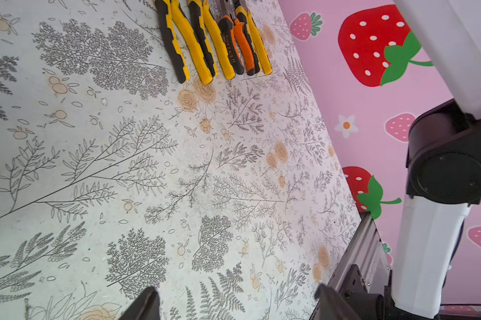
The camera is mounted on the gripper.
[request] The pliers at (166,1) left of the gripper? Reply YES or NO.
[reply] YES
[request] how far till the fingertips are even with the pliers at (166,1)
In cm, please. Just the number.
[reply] 30.5
